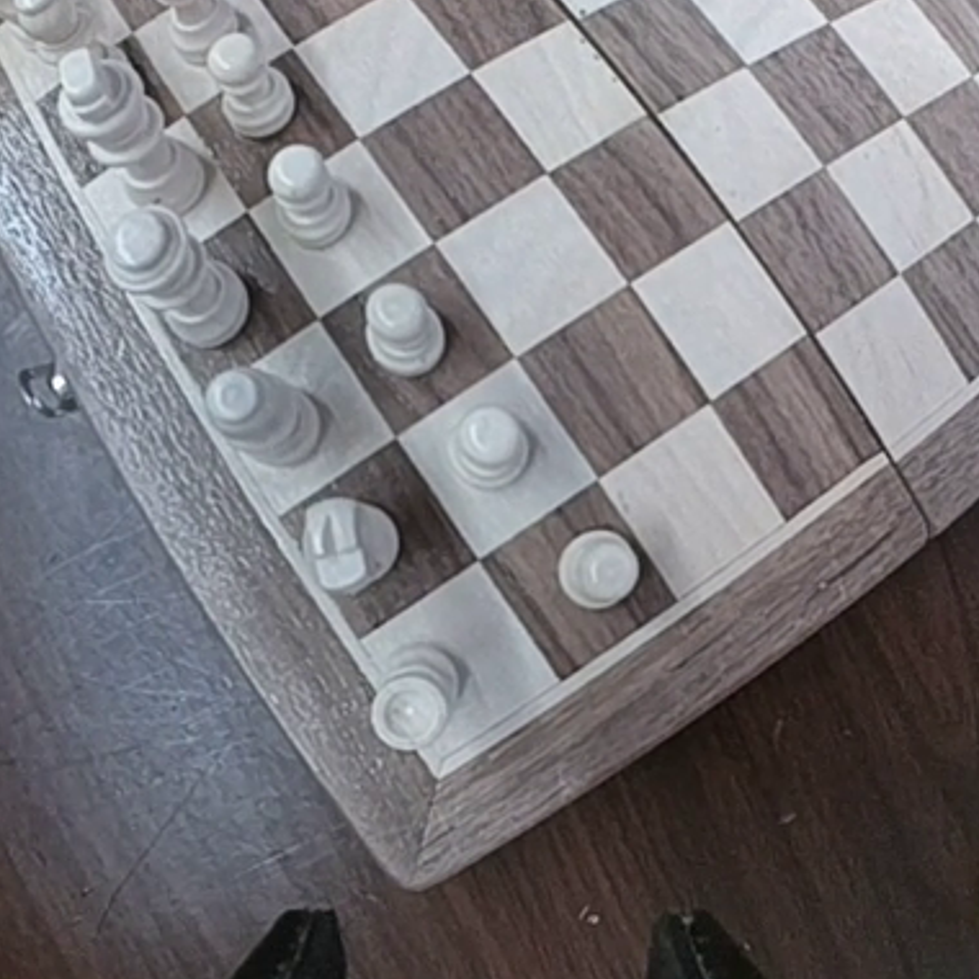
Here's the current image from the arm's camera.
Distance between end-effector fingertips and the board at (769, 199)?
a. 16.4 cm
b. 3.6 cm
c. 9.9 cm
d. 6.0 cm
a
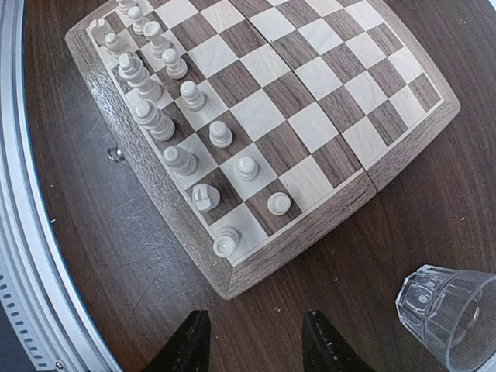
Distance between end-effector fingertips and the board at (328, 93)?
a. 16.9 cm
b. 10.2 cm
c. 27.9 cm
a
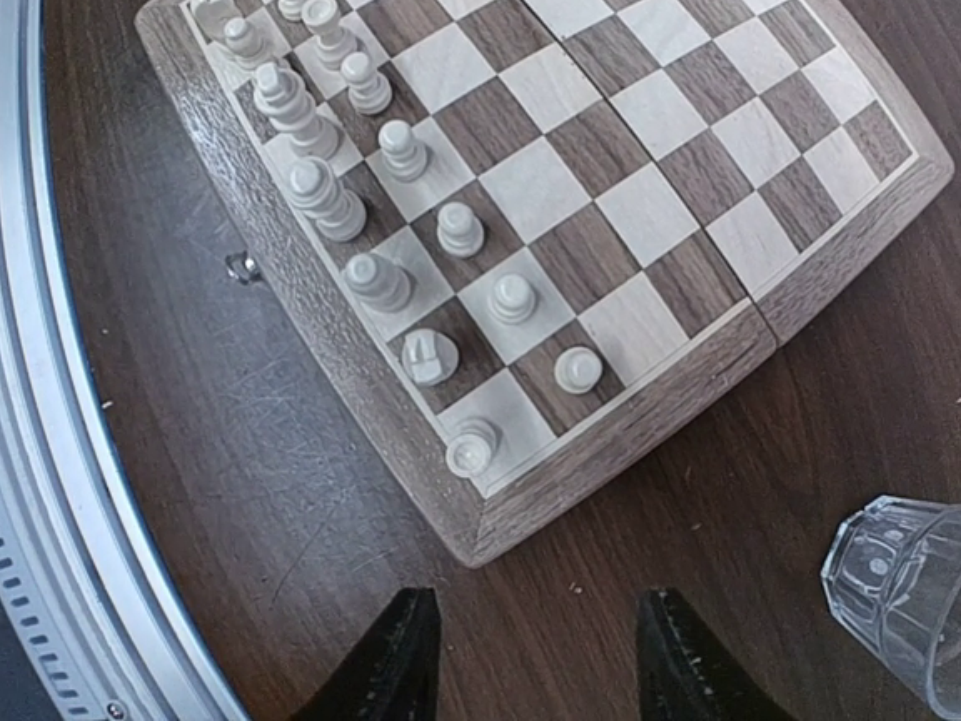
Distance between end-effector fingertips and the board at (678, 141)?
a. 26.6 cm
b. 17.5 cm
b
